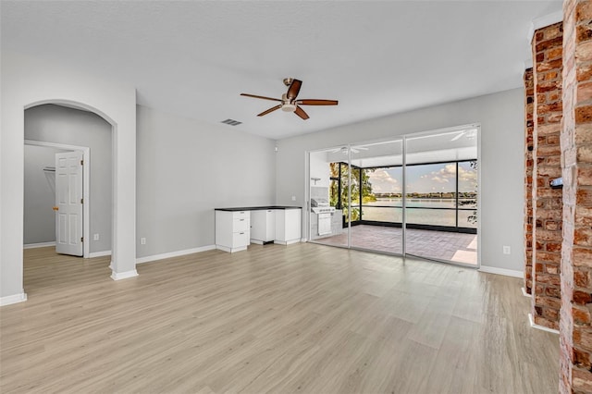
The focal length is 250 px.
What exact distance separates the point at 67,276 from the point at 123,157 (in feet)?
6.22

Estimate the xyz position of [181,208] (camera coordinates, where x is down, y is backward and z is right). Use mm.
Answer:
(229, -4949, -2267)

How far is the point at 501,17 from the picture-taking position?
2258 millimetres

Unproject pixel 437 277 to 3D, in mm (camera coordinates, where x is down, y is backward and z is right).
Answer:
(1155, -3559, 2013)

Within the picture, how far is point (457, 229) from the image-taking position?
22.3 feet

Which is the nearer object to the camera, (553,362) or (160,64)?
(553,362)

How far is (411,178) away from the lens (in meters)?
5.24

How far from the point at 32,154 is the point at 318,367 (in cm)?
738

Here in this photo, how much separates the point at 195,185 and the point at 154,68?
2468 millimetres

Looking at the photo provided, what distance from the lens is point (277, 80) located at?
11.2 feet

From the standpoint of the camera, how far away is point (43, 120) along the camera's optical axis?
4324 mm

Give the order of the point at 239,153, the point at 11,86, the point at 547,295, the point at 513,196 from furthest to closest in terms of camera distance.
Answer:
the point at 239,153 > the point at 513,196 > the point at 11,86 > the point at 547,295

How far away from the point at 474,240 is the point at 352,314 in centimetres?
502

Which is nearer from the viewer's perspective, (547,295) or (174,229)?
(547,295)

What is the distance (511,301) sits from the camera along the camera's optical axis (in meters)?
2.74

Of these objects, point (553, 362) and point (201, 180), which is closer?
point (553, 362)

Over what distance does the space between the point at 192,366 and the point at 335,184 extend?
5426 mm

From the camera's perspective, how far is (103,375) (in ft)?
5.27

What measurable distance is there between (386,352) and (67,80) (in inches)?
180

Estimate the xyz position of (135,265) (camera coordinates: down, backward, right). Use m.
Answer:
(1.05, -3.79, -2.44)

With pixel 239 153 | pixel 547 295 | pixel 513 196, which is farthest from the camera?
pixel 239 153

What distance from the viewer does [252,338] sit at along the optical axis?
6.66 ft

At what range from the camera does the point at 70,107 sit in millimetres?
4555
